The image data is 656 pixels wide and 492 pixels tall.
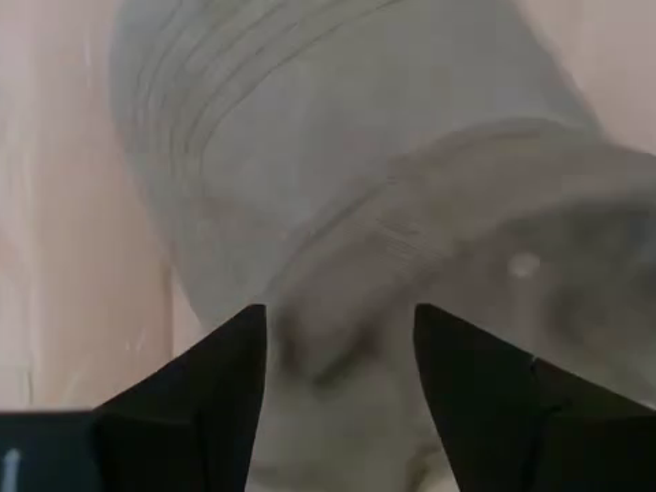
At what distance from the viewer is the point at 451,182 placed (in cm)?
14.9

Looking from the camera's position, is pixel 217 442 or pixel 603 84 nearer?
pixel 217 442

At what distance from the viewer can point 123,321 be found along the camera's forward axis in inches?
5.97

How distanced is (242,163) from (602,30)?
13.5 centimetres

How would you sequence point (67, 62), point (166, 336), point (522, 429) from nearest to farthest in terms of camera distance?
point (522, 429) → point (67, 62) → point (166, 336)

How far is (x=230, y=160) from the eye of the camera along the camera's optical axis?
143 mm

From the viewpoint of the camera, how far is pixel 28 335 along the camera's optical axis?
0.147 meters

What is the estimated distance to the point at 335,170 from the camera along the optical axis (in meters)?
0.144

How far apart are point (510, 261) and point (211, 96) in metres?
0.115

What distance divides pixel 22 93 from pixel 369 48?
11.1 cm

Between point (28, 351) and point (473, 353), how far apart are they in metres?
0.149

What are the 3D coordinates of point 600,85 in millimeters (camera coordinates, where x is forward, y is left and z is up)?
(165, -98, 58)

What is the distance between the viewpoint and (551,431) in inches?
2.29

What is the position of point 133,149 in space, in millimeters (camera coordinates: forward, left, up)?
(141, 64, 32)

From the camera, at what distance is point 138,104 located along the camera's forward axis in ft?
0.455

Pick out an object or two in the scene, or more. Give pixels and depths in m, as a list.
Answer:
- pale beige fabric cap (409, 205): 0.148 m

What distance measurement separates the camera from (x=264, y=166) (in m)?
0.143

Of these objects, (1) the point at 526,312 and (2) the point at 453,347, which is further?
(1) the point at 526,312
